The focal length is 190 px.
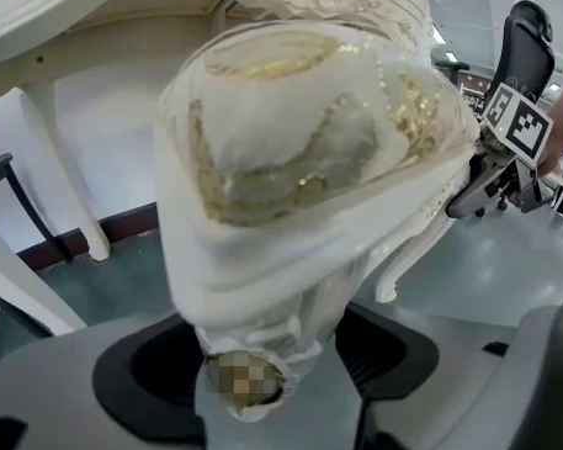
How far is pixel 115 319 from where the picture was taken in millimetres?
332

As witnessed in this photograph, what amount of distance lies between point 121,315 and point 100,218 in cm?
32.7

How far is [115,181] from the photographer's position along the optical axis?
0.430 m

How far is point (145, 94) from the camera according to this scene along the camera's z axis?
361mm

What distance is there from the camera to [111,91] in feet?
0.985

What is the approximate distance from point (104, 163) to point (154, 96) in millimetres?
241

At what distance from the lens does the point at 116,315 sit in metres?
0.341

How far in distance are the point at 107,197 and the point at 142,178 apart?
0.130 m

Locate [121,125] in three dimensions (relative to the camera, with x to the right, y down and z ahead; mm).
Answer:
(-436, -270, 364)

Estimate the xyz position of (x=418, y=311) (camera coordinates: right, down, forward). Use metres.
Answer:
(0.343, 0.218, 0.394)

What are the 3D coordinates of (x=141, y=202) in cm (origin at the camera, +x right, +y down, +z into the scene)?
(-46.2, -6.9, 51.6)

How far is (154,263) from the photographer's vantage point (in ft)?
1.562

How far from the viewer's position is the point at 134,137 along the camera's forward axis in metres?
0.406

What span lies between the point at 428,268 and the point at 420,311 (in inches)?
6.34

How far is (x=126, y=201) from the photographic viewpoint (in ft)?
1.580

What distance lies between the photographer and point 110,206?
0.454m
